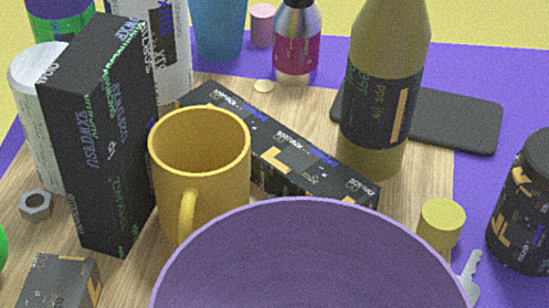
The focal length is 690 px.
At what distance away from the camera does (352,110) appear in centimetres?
57.3

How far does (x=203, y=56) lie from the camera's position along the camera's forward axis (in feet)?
2.416

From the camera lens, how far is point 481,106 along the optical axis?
0.680 m

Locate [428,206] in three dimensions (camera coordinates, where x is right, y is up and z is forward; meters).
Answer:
(0.122, -0.043, 0.563)

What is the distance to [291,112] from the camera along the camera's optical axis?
0.681 metres

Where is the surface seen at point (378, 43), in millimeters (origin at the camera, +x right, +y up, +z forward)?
(75, 80, 519)

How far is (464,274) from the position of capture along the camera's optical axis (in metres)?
0.547

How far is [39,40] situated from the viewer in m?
0.606

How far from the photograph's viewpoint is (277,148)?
59.4cm

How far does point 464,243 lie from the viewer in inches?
22.55

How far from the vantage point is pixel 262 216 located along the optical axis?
0.488 meters
